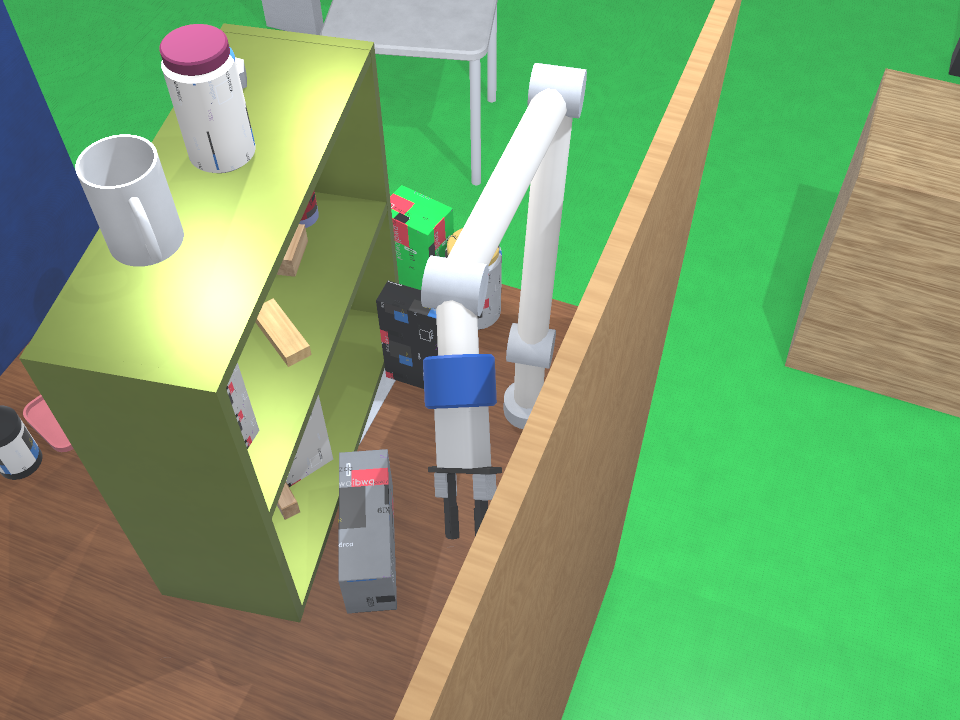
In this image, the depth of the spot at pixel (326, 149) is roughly 106.8 cm.
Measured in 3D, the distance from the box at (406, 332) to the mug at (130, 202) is 54.7 cm.
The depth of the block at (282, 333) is 119.9 cm.
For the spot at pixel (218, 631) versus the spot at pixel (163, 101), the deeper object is the spot at pixel (163, 101).
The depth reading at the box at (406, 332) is 139.0 cm.
